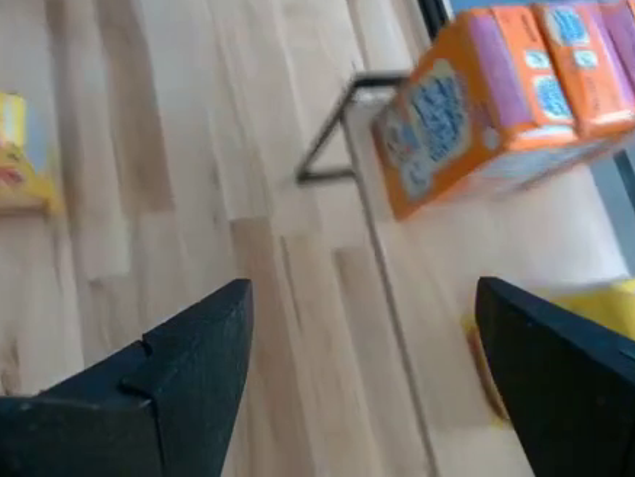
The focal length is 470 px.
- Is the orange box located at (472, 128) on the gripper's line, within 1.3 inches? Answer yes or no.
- No
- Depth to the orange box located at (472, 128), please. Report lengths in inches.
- Around 8.8 inches
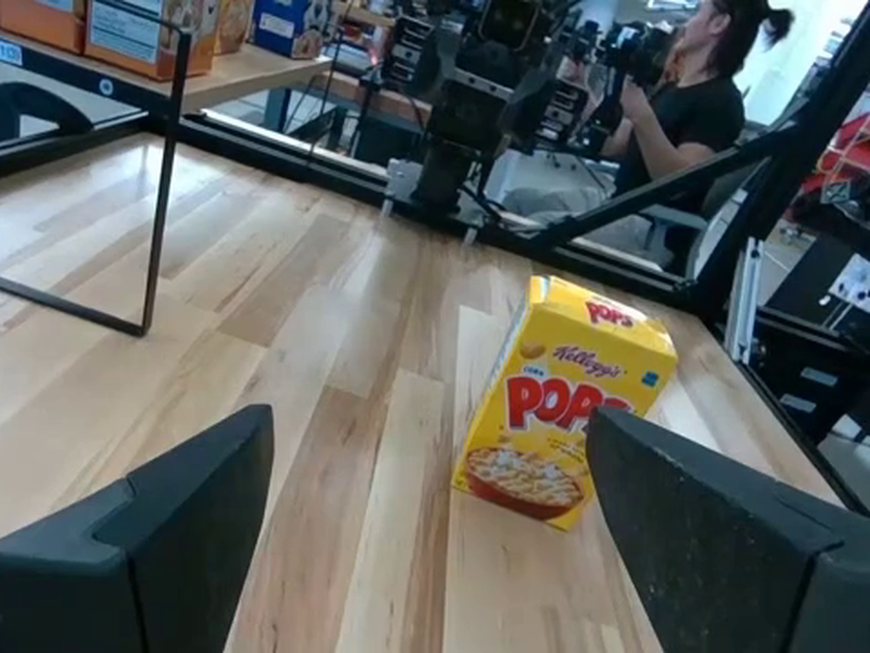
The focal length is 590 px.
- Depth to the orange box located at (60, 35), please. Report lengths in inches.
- Around 11.9 inches
